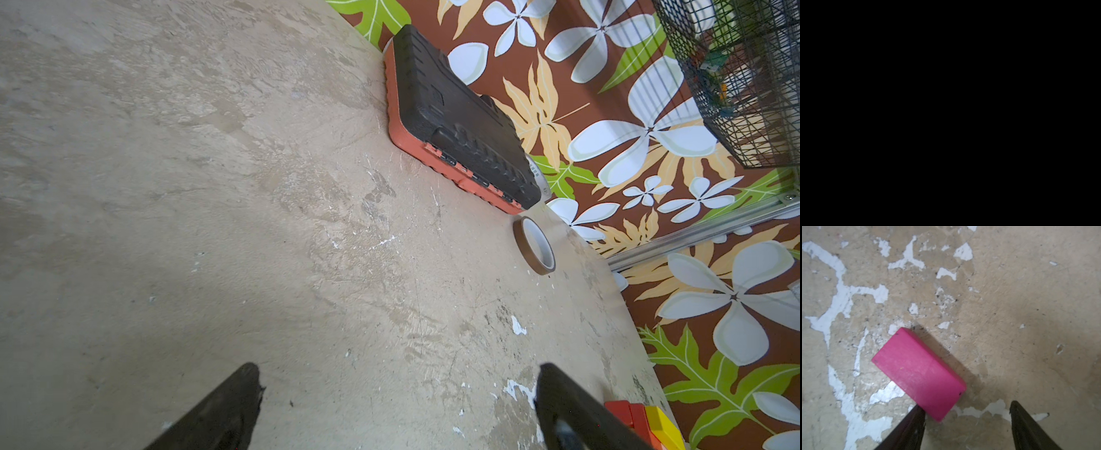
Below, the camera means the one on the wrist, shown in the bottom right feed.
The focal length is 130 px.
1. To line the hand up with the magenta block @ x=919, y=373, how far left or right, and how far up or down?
Left: 0.031 m and up: 0.030 m
